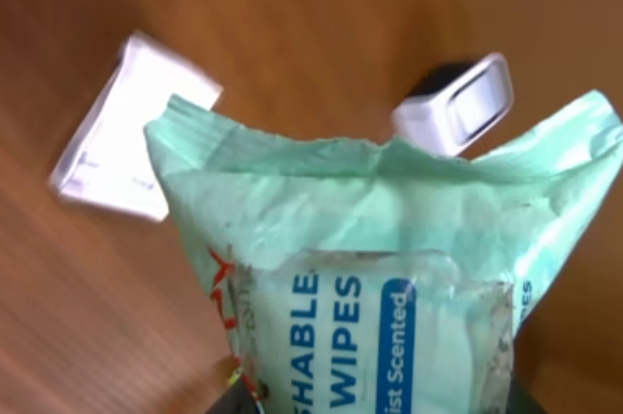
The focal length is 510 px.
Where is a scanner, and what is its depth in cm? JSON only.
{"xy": [455, 103], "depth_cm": 57.8}
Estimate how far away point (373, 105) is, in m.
0.57
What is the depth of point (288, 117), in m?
0.48
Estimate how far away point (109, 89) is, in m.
0.34
